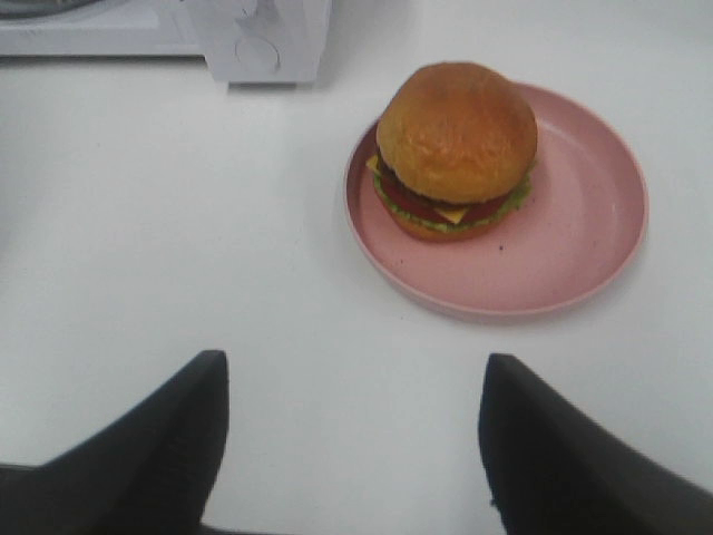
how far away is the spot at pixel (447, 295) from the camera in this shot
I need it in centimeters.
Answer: 36.5
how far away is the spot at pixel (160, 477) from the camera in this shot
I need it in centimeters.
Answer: 7.9
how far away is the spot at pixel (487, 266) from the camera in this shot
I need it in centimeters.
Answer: 37.6
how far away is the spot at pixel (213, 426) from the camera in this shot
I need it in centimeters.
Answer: 10.1
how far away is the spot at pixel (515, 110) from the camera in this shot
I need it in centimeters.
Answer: 33.5
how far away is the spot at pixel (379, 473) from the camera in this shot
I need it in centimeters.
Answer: 31.7
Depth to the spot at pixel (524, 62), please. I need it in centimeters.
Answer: 47.7
